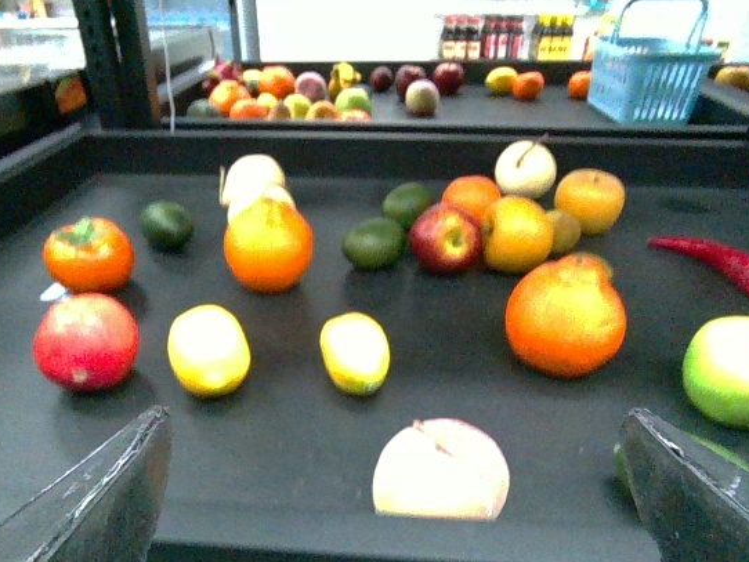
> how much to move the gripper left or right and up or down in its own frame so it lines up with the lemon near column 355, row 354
left 0.2 cm / down 19.4 cm
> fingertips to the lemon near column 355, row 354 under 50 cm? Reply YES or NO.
YES
